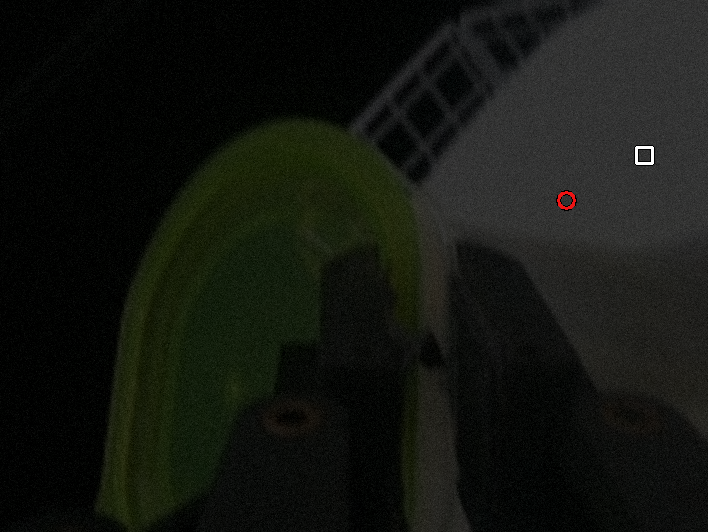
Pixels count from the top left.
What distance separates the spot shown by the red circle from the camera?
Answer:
19.0 cm
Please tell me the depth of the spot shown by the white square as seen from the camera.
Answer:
18.3 cm
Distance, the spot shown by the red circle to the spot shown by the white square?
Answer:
2.3 cm
